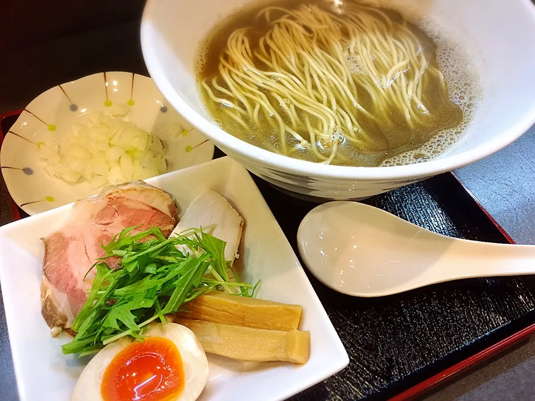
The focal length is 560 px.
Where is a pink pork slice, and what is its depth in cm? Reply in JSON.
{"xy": [89, 240], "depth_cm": 26.1}
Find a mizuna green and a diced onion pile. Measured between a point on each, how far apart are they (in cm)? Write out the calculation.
Mizuna green: pixel (149, 283), depth ≈ 23.3 cm
Diced onion pile: pixel (105, 152), depth ≈ 32.2 cm
Gap across the image ≈ 7.7 cm
Depth gap = 32.2 - 23.3 = 8.9 cm
Straight-line distance = √(gap across the image² + depth gap²) = √(7.7² + 8.9²) = 11.8 cm
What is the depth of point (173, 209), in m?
0.274
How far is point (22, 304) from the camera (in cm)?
24.2
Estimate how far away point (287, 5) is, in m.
0.306
